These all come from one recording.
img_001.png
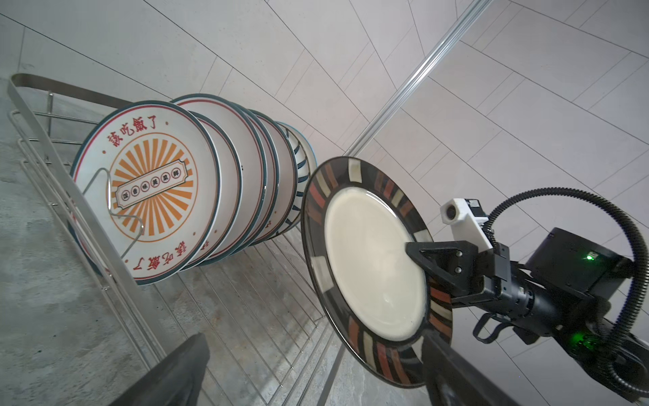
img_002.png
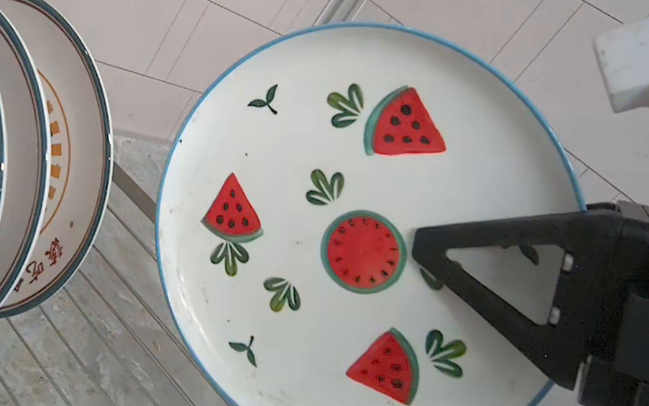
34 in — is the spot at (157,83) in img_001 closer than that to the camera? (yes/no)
Yes.

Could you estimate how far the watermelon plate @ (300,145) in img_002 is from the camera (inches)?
11.9 in.

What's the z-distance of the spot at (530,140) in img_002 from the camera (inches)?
11.3 in.

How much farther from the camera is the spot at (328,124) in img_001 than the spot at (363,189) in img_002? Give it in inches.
18.2 in.

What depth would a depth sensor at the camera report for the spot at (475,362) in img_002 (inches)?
11.8 in.

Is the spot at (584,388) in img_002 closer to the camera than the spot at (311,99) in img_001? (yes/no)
Yes.

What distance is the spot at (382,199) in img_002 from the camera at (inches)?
11.9 in.

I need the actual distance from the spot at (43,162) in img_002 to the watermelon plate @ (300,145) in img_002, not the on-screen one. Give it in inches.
5.3 in.

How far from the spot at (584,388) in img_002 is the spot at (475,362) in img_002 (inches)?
2.3 in.

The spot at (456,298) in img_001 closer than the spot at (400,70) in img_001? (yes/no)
Yes.

